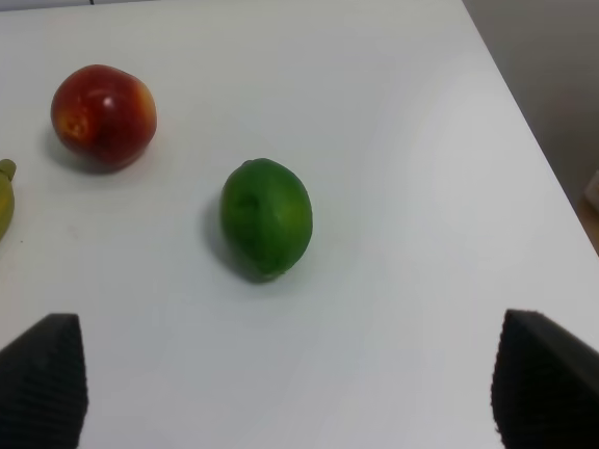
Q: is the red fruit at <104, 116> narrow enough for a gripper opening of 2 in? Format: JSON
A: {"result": false}
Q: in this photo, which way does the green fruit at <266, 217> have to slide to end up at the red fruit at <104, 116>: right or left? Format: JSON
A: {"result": "left"}
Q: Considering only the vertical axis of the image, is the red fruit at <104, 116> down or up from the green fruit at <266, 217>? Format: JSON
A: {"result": "up"}
